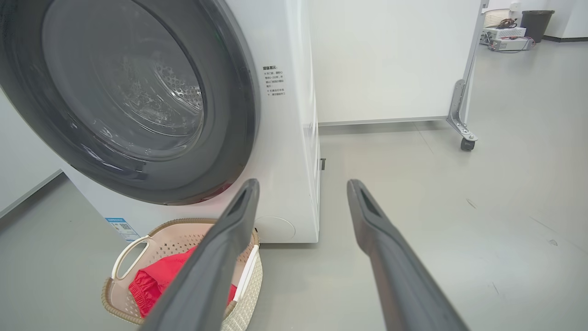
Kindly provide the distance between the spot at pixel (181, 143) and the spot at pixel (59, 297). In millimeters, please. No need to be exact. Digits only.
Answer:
568
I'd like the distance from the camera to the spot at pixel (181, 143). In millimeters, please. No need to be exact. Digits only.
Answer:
439
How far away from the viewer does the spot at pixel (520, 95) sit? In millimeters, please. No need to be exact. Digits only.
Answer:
1171
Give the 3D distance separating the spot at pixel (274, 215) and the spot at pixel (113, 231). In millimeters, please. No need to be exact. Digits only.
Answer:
603
